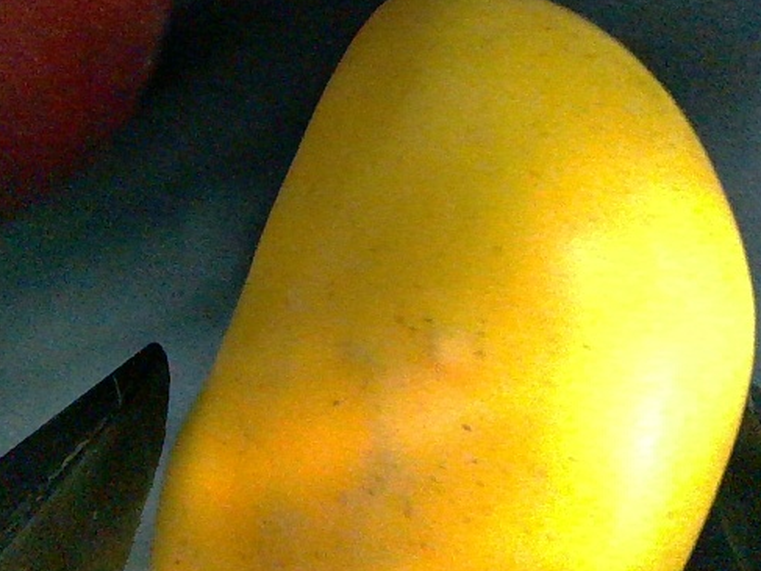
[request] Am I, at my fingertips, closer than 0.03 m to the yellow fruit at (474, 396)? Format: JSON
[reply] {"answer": false}
